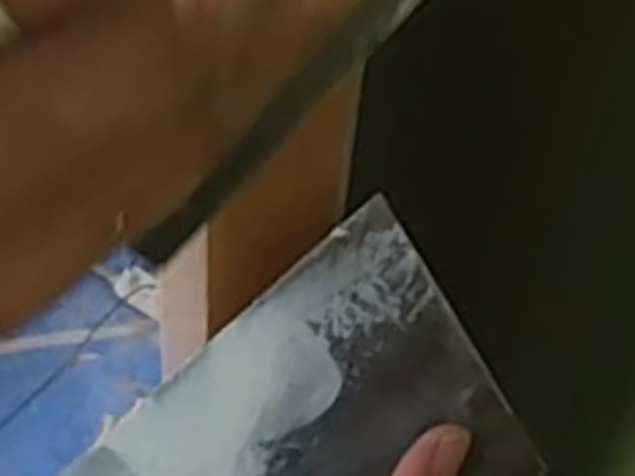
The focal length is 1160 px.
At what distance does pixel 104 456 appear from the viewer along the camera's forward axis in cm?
37.5

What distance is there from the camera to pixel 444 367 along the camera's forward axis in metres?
0.36

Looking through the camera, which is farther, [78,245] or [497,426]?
[497,426]

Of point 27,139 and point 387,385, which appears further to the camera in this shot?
point 387,385

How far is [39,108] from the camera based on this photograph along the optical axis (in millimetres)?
175

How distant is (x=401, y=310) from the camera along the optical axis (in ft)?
1.17

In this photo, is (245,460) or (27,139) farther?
(245,460)

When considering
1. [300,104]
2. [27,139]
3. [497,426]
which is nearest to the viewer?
[27,139]

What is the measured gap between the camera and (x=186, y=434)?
1.217 feet

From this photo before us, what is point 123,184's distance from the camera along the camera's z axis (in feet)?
0.62

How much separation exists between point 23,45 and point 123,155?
25 mm

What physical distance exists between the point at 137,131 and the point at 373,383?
0.630 ft

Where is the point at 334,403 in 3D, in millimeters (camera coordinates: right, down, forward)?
(5, 52, 364)

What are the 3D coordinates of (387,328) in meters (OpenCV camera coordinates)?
(0.022, 0.028, 0.358)

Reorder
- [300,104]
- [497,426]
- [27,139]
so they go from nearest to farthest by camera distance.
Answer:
[27,139], [300,104], [497,426]

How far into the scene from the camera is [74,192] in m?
0.18

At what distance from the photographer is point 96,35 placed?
17.4cm

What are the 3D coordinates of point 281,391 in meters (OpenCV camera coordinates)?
(-0.011, 0.049, 0.365)

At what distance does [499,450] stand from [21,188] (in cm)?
22.1

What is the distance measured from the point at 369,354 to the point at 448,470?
0.141 ft

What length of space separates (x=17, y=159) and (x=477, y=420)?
0.713 feet

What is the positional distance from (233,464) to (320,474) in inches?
1.12

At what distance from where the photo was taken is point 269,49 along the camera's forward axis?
205mm
